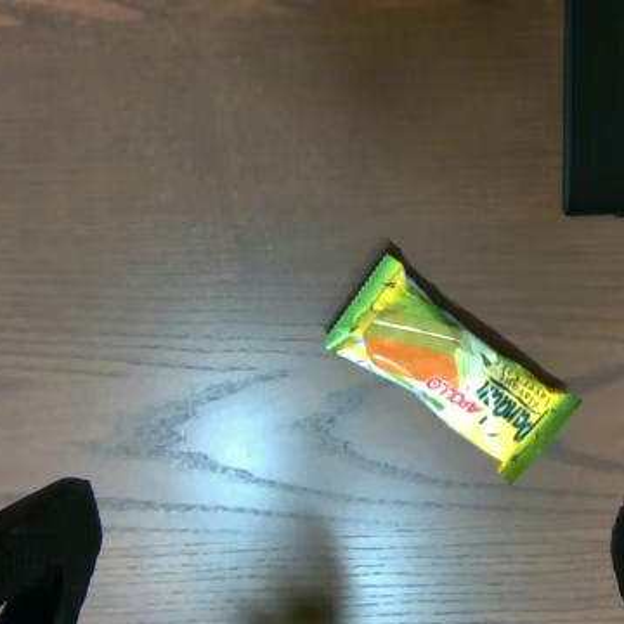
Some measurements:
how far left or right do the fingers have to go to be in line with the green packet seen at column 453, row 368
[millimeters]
right 51

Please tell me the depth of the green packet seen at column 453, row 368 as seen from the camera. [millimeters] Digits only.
282

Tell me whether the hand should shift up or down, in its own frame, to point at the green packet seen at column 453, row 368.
down

